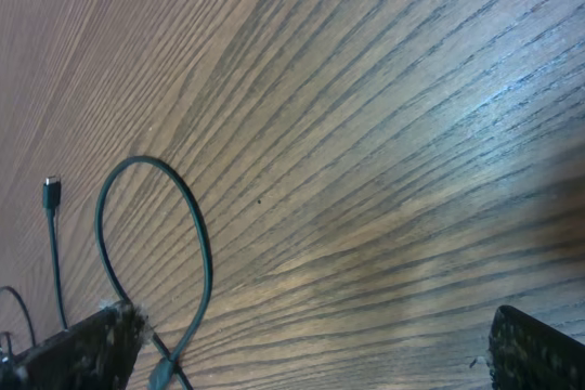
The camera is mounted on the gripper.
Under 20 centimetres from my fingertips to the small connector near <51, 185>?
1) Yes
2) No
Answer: 2
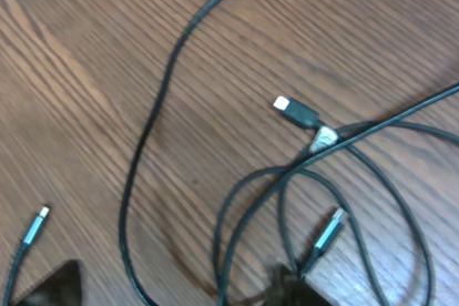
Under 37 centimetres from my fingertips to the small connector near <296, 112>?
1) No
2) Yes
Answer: 2
